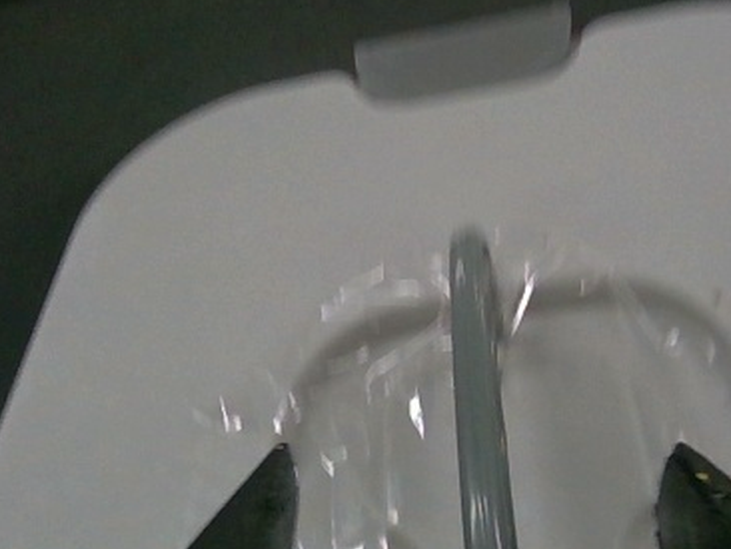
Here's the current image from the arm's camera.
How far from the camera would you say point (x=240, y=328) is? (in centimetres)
I'd say 18.4 centimetres.
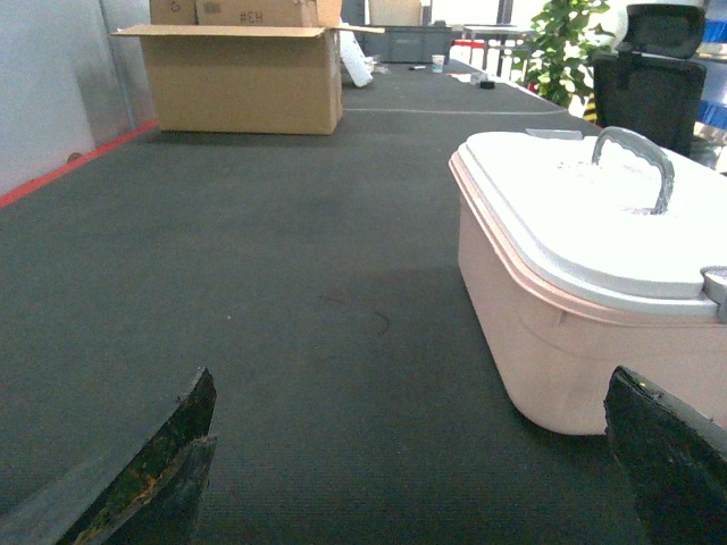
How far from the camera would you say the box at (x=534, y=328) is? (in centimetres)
I'd say 31.2 centimetres.
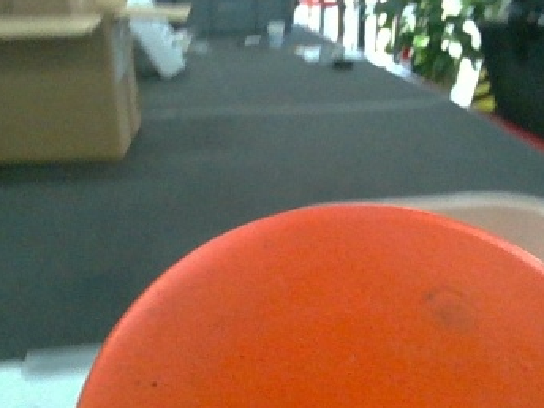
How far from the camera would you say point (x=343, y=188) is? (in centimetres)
I'd say 101.2 centimetres.
